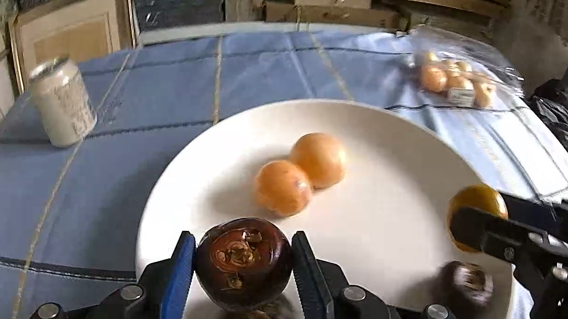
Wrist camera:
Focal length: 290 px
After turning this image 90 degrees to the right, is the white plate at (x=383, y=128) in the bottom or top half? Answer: bottom
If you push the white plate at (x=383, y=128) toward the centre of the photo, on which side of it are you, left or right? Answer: right
